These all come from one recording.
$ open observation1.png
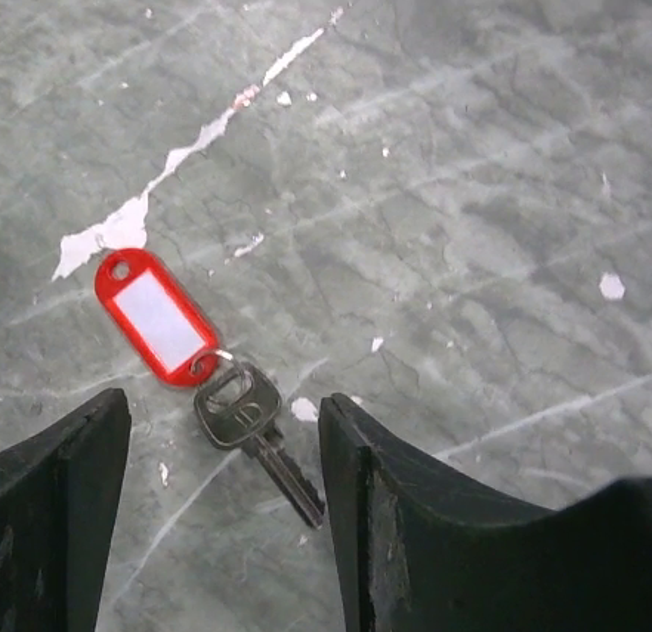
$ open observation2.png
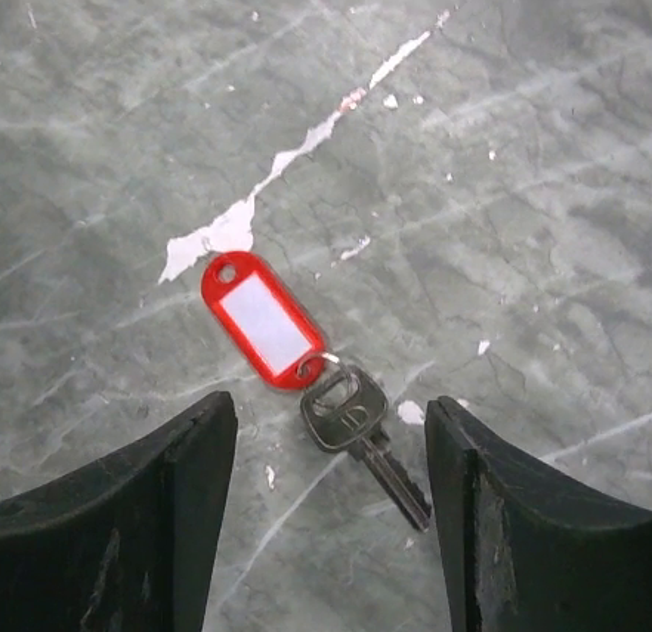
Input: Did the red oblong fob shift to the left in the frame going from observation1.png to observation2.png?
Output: No.
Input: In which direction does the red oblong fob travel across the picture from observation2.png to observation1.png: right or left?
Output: Left.
